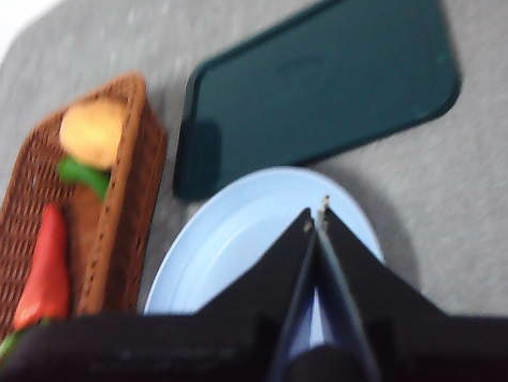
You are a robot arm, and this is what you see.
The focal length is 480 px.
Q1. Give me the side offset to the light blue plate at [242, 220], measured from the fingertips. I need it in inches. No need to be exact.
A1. From here, 2 inches left.

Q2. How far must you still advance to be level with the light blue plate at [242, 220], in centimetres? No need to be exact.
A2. Close to 21 centimetres.

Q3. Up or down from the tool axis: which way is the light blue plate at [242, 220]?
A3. It's down in the gripper's frame.

